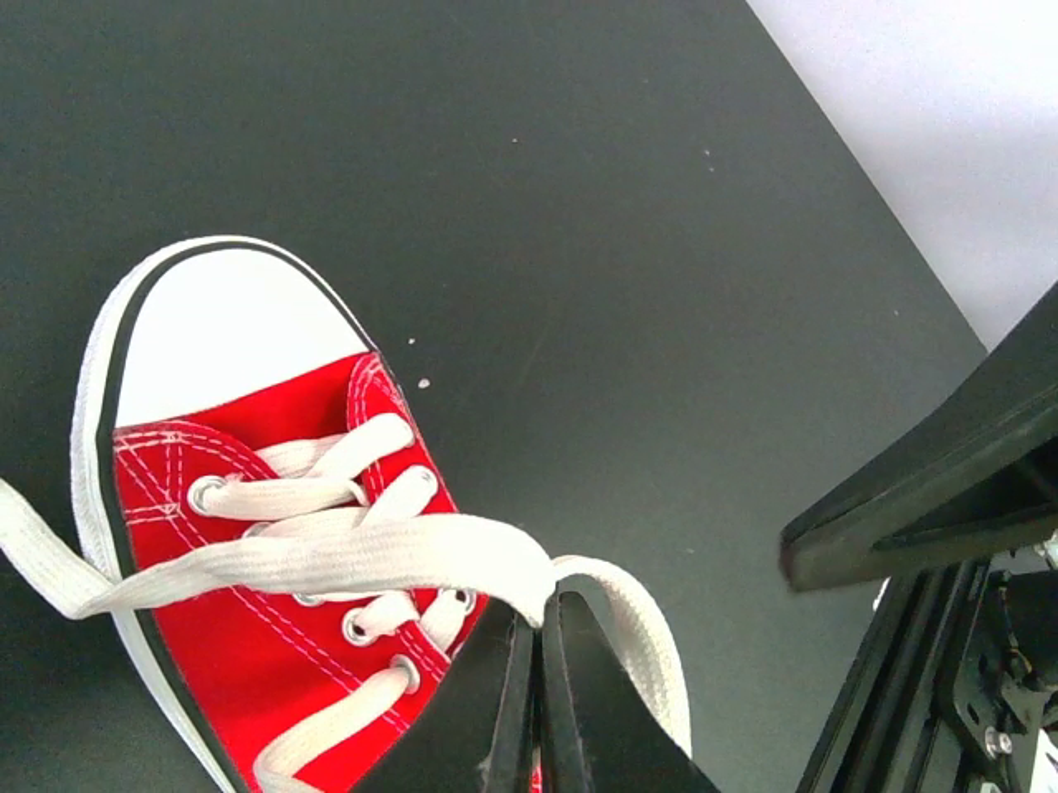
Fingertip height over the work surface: 119 mm
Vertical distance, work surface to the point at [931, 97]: 68 mm
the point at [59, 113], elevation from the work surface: 0 mm
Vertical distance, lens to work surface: 204 mm
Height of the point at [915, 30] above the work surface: 83 mm
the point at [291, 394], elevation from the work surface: 43 mm
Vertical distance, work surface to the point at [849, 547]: 144 mm
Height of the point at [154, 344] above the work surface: 40 mm
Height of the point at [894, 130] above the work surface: 33 mm
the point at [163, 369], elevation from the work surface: 40 mm
